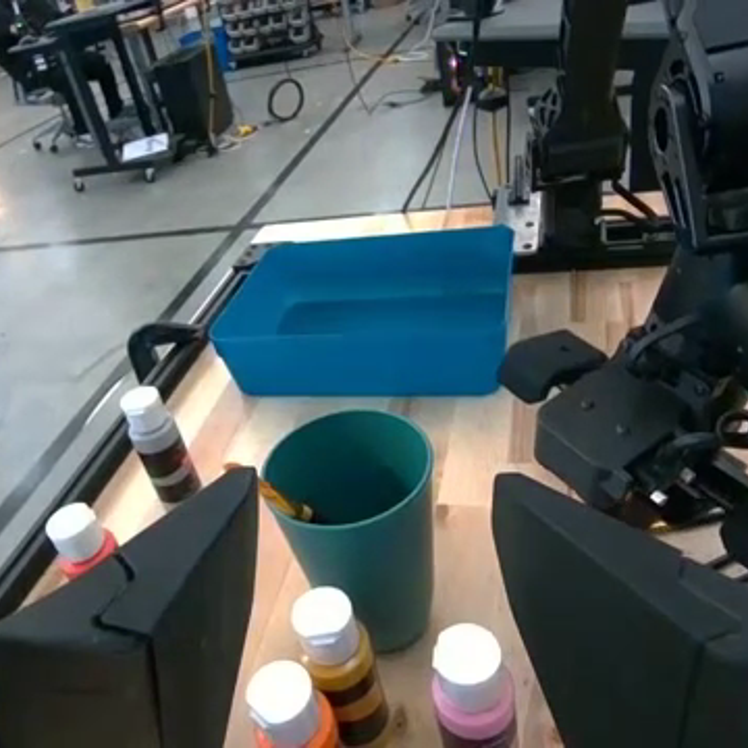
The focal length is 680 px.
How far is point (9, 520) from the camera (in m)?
1.90
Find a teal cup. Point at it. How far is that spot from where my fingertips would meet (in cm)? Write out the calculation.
Where the fingertips would meet: at (378, 498), depth ≈ 11.0 cm
Teal cup: at (348, 466), depth ≈ 37.7 cm
Forward = object depth - fingertip depth = 37.7 - 11.0 = 26.7 cm
Right of the fingertips ≈ 0.8 cm
Down from the fingertips ≈ 2.9 cm
Straight-line distance = √(forward² + right² + down²) = √(26.7² + 0.8² + 2.9²) = 26.9 cm
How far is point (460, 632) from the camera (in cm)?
27.1
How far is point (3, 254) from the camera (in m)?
3.67
